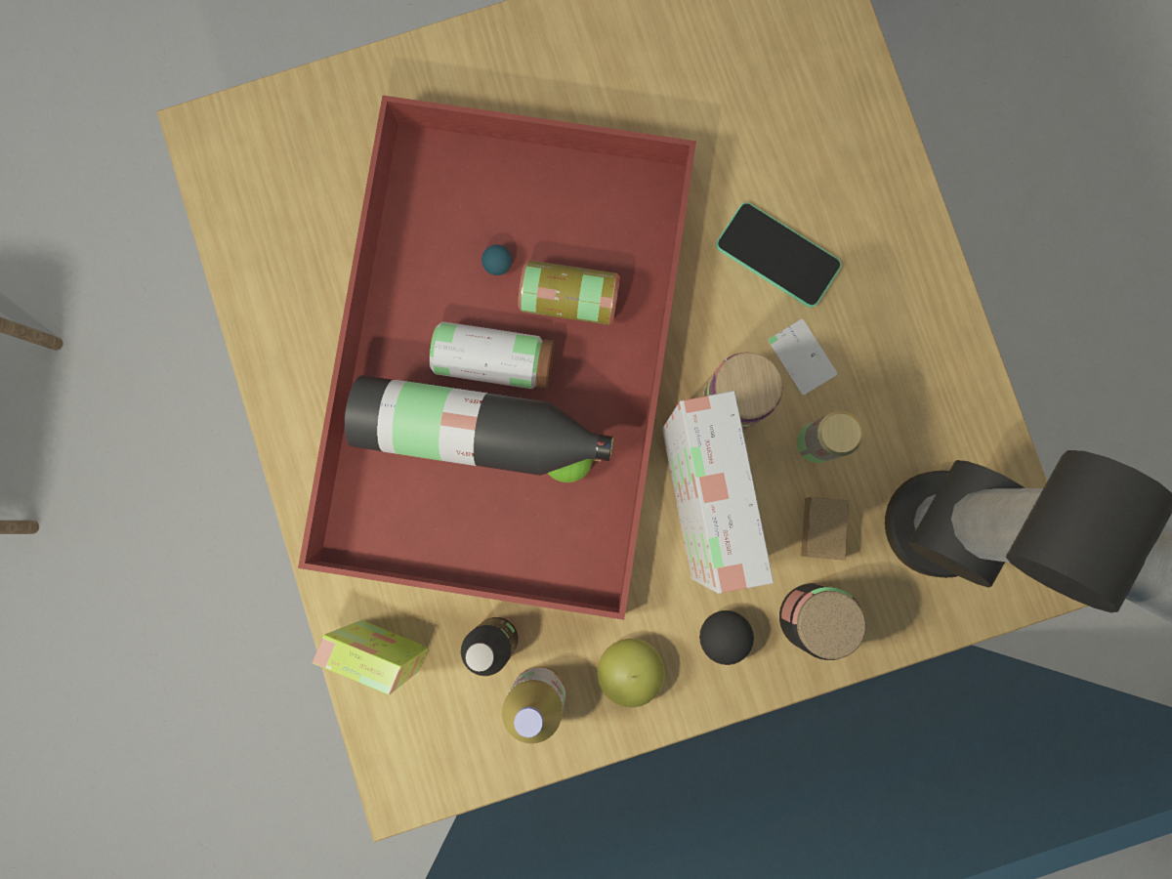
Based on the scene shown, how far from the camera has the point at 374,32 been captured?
2.15 meters

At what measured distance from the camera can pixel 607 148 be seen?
132.3 cm

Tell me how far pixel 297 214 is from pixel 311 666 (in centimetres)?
103.9

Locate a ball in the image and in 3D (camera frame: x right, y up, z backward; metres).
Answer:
[496,260], at (-0.114, 0.228, -1.293)

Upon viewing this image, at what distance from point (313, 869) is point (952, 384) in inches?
60.31

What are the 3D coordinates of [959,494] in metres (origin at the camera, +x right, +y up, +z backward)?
(0.422, -0.062, -1.145)

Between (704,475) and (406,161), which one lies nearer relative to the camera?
(704,475)

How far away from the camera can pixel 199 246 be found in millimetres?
1343

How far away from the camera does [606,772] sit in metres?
1.78

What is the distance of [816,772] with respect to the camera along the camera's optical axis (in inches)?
54.75

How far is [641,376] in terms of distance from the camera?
1.32 meters

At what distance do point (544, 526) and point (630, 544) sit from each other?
131 mm

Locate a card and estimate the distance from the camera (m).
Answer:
[802, 356], 1.319 m

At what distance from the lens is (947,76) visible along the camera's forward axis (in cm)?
213.0

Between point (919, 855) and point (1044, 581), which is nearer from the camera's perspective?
point (1044, 581)

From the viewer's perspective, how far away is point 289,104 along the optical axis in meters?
1.36

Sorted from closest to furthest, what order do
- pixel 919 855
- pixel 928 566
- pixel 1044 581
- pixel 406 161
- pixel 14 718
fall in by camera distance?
pixel 1044 581 < pixel 919 855 < pixel 928 566 < pixel 406 161 < pixel 14 718

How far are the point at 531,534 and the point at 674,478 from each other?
198 millimetres

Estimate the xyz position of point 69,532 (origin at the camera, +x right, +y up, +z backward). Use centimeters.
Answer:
(-105.2, -19.0, -206.7)
